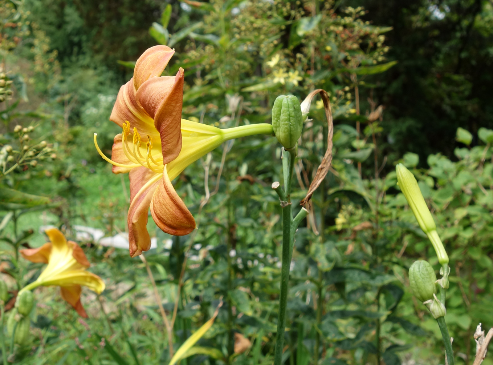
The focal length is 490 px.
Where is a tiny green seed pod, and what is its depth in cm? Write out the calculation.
Location: (287, 120)
Opposite edges: (286, 95), (289, 148)
Size in the image = √((289 − 286)² + (148 − 95)²) = 53 px
Physical size ≈ 2.3 cm
Distance = focal length × physical size / size in the image = 490 × 2.3 / 53 = 21.3 cm
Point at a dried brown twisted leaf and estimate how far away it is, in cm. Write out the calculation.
Location: (329, 141)
Opposite edges: (304, 205), (321, 89)
Size in the image = √((321 − 304)² + (205 − 89)²) = 117 px
Physical size ≈ 5.6 cm
Distance = focal length × physical size / size in the image = 490 × 5.6 / 117 = 23.5 cm
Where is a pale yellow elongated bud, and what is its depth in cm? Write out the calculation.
Location: (420, 210)
Opposite edges: (398, 164), (447, 263)
Size in the image = √((447 − 398)² + (263 − 164)²) = 110 px
Physical size ≈ 5.2 cm
Distance = focal length × physical size / size in the image = 490 × 5.2 / 110 = 23.2 cm
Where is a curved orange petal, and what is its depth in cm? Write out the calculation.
Location: (165, 110)
Opposite edges: (160, 77), (172, 160)
Size in the image = √((172 − 160)² + (160 − 77)²) = 84 px
Physical size ≈ 3.7 cm
Distance = focal length × physical size / size in the image = 490 × 3.7 / 84 = 21.6 cm
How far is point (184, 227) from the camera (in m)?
0.214
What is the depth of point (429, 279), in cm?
21.6
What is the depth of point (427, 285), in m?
0.216
